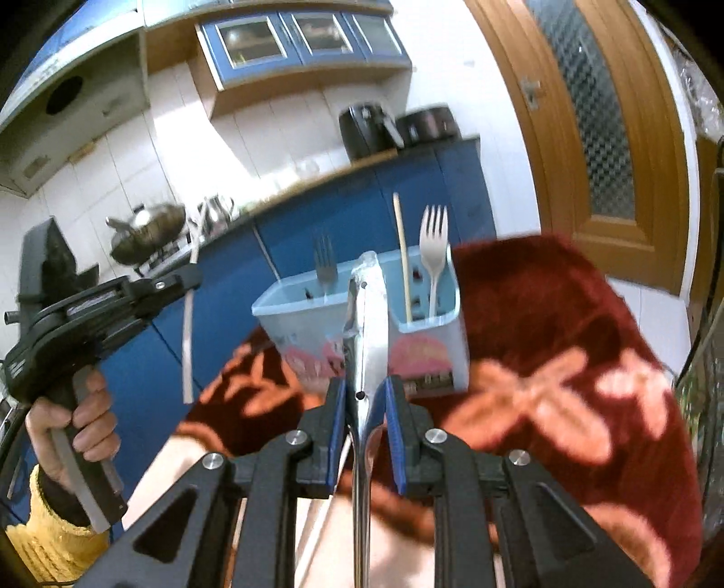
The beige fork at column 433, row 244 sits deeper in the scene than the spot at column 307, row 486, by 157 mm.
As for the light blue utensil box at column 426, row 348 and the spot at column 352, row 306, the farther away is the light blue utensil box at column 426, row 348.
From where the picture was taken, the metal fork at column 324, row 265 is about 269 mm away.
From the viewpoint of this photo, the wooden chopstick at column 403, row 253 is 238 mm away.
